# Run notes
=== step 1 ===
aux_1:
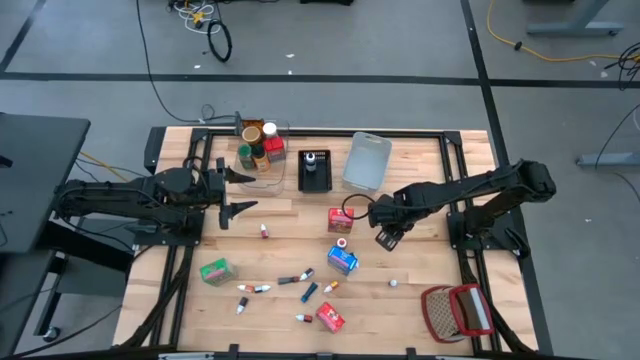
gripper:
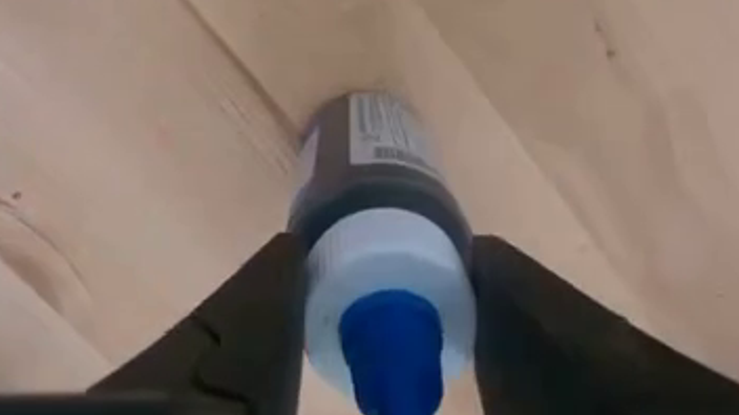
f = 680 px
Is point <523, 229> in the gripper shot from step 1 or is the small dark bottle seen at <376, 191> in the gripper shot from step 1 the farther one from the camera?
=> I'd go with point <523, 229> in the gripper shot from step 1.
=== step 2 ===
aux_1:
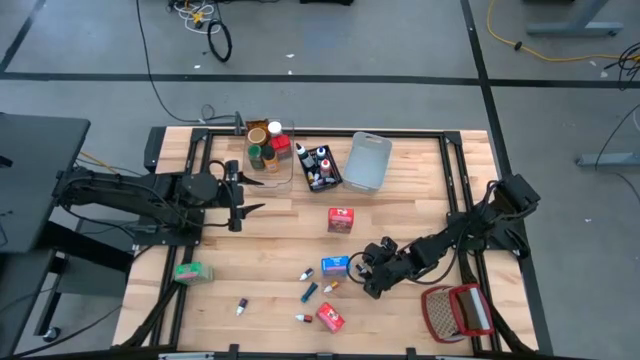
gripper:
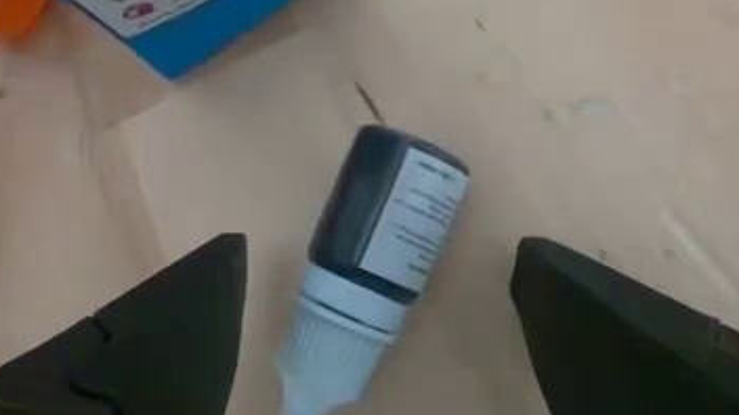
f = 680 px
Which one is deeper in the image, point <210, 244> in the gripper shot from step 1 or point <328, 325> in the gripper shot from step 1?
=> Point <210, 244> in the gripper shot from step 1 lies farther out.
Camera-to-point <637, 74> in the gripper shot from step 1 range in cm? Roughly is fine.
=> Close to 19 centimetres.
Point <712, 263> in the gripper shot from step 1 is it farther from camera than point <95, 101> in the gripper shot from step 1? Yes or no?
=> yes
